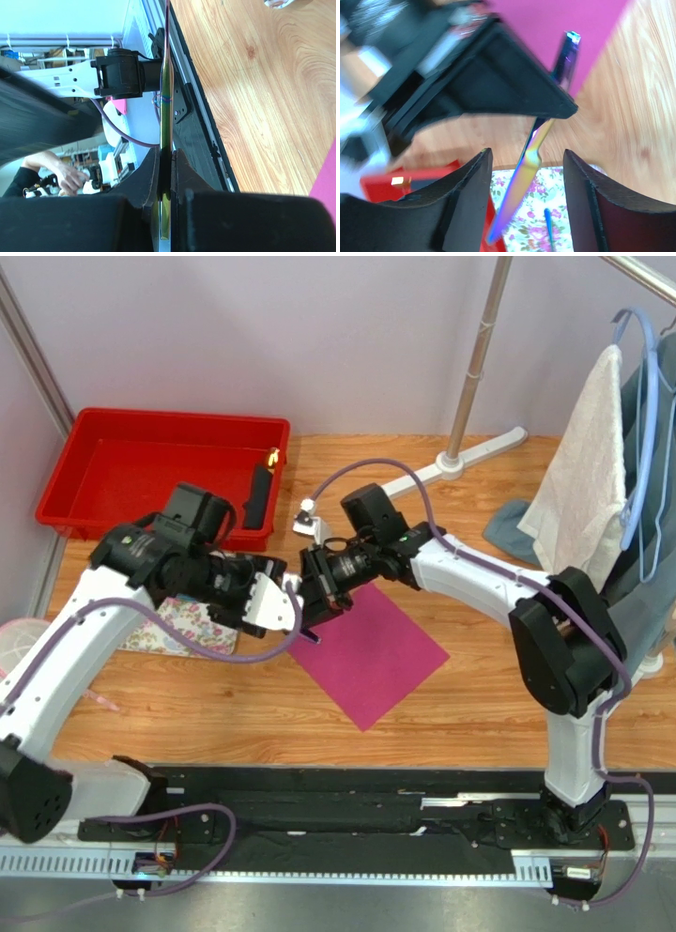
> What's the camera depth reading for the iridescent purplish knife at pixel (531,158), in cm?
19.2
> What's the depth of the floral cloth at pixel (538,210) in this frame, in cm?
40.1
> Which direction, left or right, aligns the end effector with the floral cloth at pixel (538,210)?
right
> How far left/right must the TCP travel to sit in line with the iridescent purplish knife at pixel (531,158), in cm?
0.3 to the right
